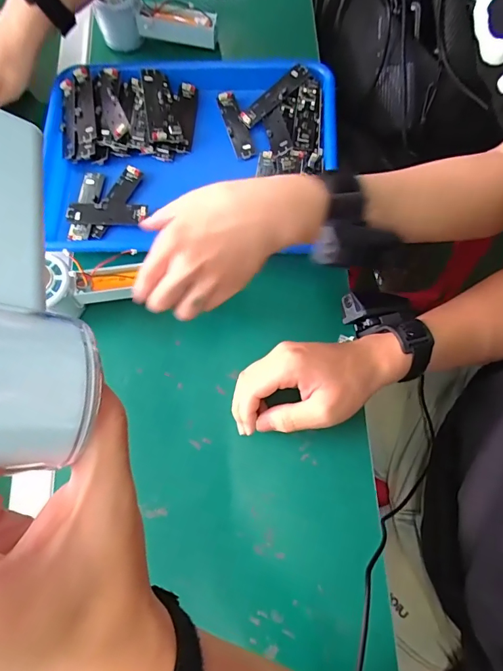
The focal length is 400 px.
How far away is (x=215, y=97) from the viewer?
0.484m

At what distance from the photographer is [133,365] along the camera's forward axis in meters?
0.401

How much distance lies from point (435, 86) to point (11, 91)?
487 mm

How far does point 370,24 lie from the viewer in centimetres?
46.5

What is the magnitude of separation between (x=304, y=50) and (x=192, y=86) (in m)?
0.192

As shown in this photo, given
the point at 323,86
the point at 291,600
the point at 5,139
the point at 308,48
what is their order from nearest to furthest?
the point at 5,139 < the point at 291,600 < the point at 323,86 < the point at 308,48

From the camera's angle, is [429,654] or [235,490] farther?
[429,654]

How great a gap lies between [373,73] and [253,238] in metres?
0.354

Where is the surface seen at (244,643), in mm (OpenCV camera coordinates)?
(-6, 255, 333)

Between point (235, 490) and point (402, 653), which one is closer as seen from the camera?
point (235, 490)

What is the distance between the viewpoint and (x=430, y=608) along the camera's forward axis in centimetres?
47.5

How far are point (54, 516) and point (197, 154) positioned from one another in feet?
1.400

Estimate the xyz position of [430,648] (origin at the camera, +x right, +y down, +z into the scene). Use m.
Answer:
(0.210, 0.367, 0.472)

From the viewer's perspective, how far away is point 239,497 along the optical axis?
0.371 m

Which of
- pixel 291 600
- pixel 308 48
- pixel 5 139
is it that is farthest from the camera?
pixel 308 48

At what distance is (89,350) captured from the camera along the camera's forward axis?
5.56 inches

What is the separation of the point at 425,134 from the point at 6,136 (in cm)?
49.2

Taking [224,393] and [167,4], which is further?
[167,4]

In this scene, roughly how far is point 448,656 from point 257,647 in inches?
11.44

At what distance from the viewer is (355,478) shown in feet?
1.223

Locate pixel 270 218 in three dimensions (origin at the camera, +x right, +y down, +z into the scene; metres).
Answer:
(0.015, -0.088, 0.305)

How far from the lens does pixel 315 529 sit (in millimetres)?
364

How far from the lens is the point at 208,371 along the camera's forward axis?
0.400 meters
